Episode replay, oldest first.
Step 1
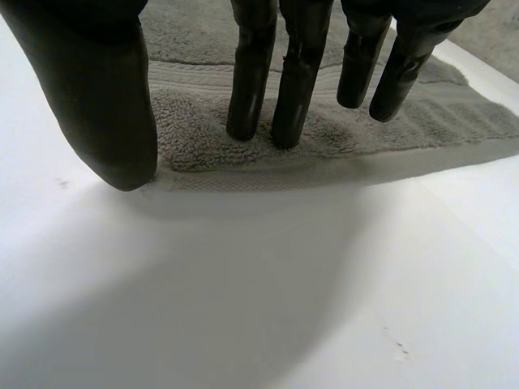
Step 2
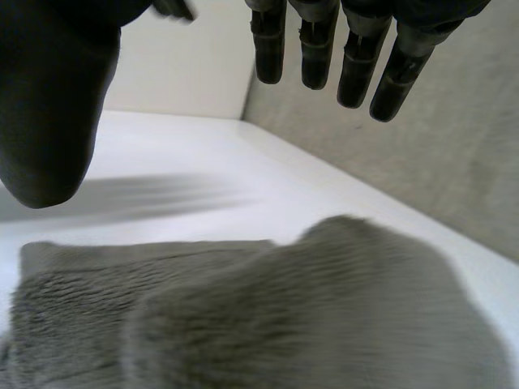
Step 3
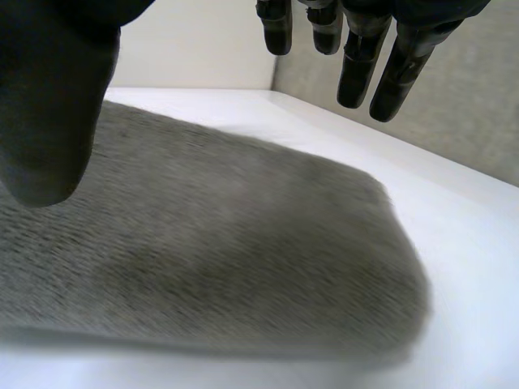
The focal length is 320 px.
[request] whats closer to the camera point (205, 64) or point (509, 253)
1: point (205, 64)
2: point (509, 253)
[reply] 2
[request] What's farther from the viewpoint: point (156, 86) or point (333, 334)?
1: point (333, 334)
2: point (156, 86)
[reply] 2
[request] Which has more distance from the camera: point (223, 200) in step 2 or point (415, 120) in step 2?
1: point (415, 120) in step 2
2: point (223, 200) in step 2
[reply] 1
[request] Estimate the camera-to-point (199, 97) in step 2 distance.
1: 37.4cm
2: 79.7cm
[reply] 2
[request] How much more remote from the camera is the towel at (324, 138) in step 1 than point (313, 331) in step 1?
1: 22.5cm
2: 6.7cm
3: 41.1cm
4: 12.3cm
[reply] 2
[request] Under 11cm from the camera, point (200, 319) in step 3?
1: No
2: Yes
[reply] 1
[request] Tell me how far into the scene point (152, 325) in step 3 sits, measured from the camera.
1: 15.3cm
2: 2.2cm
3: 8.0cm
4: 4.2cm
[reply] 1
